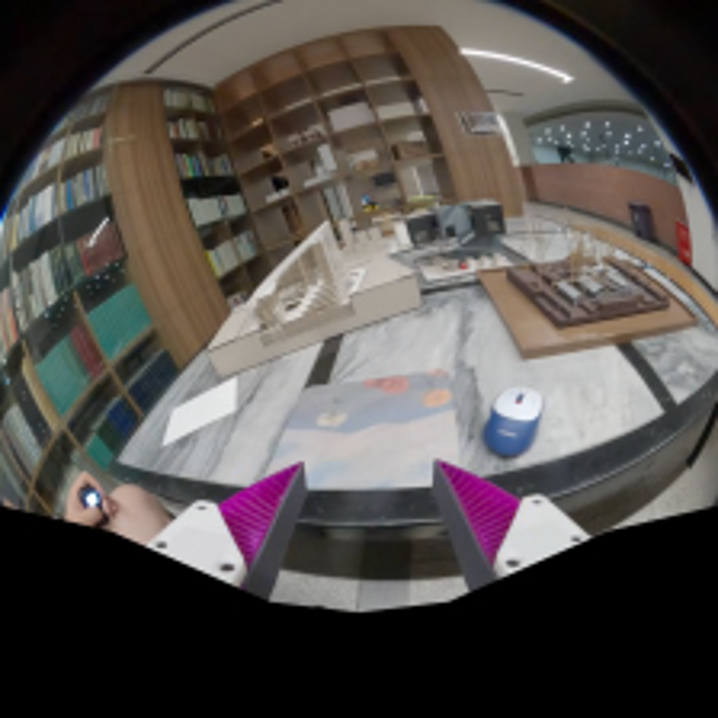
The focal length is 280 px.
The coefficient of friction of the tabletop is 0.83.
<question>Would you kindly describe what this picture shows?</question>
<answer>A gripper faces a marble-patterned table holding a computer mouse, a mat with a pastel design, a white card and architectural-style models, with tall bookshelves behind it.</answer>
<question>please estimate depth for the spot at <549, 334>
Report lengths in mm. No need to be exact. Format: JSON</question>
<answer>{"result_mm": 411}</answer>
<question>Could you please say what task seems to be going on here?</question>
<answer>A gripper appears to be getting ready to handle something on the table, though the exact task isn't clear.</answer>
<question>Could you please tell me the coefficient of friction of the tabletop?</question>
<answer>The coefficient of friction of the tabletop is 0.83.</answer>
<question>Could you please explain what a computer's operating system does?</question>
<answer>An operating system manages a computer's hardware and lets other programs run on it.</answer>
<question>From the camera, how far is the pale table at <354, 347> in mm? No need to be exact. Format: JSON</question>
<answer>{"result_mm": 591}</answer>
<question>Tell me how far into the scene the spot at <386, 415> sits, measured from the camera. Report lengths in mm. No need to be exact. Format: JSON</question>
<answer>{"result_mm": 393}</answer>
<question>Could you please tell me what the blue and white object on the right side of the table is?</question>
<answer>A computer mouse</answer>
